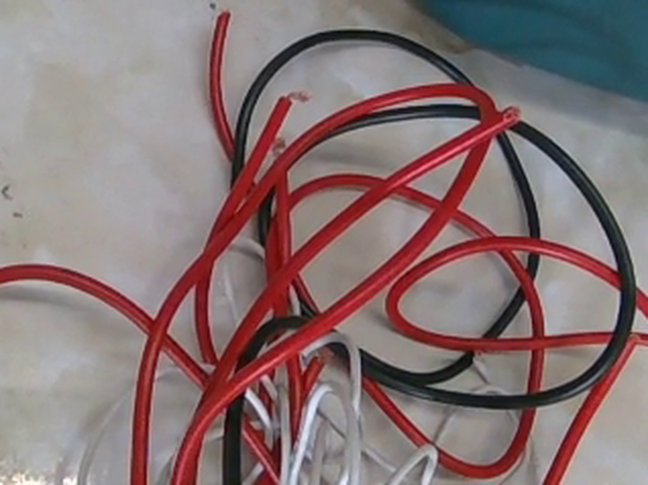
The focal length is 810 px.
Point (388, 363) is at a depth of 20.9 centimetres.
The range from the camera to point (104, 162) is 19.4 centimetres.
The 3D distance between point (82, 400) and point (388, 363) comes to 7.7 centimetres.
Point (341, 159) lies at a distance from point (104, 162) of about 6.6 centimetres.
The estimated depth of point (380, 41) from the camera is 24.3 centimetres.
Of the two, point (82, 400) and point (536, 412), the one nearest the camera is point (82, 400).
Looking through the camera, point (341, 159) is about 22.5 centimetres away.
